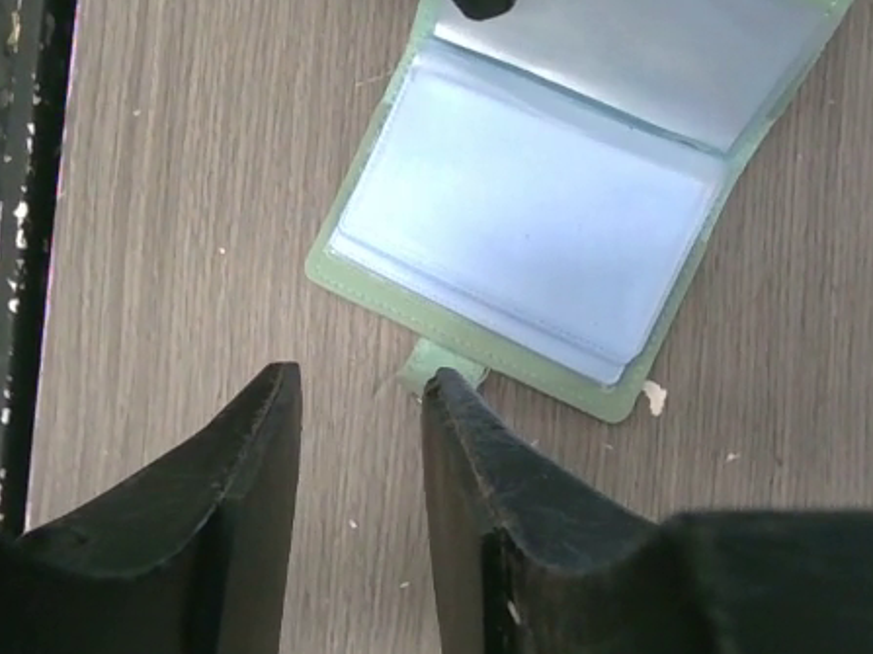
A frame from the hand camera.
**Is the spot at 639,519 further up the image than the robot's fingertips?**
No.

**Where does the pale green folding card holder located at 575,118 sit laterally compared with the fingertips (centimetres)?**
About 6.2 centimetres to the right.

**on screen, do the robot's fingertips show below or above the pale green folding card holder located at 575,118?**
The robot's fingertips appear below the pale green folding card holder located at 575,118 in the image.

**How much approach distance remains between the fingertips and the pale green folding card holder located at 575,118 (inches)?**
4.4 inches more.

